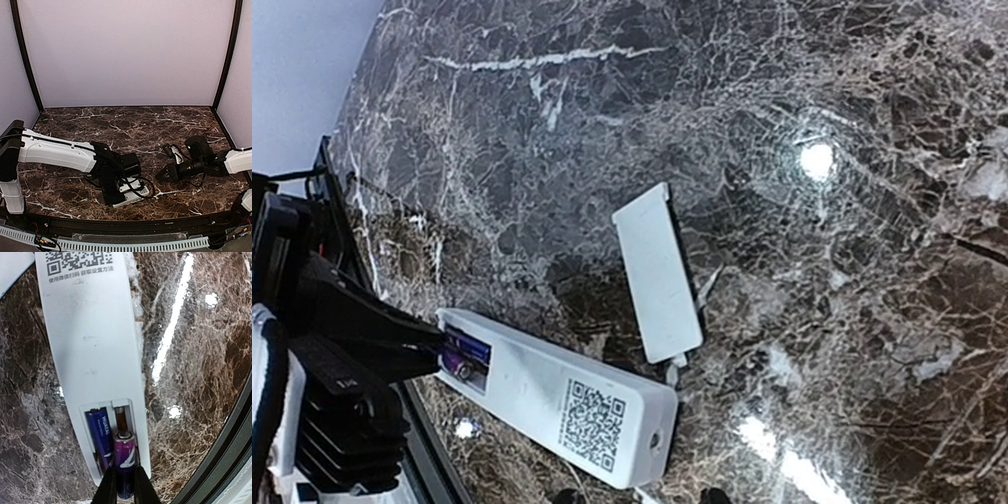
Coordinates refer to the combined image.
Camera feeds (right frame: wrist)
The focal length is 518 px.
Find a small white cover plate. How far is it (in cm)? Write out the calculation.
Pixel: (658, 272)
Opposite edges: (638, 197), (676, 354)
Apparent size = √((676 − 638)² + (354 − 197)²) = 162 px
Actual size ≈ 6.0 cm
Depth = focal length × actual size / apparent size = 518 × 6.0 / 162 = 19.2 cm
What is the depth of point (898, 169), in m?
0.133
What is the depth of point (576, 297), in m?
0.214
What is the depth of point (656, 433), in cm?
16.2
